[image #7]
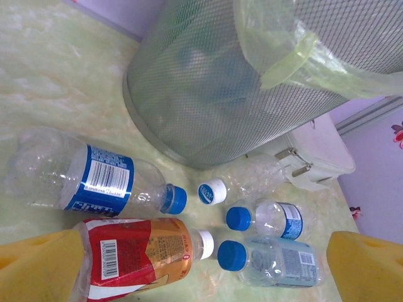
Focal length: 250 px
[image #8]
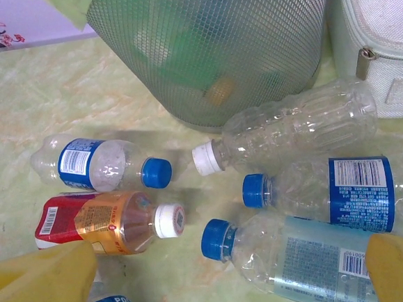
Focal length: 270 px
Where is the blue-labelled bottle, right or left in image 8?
right

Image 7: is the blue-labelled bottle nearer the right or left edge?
left

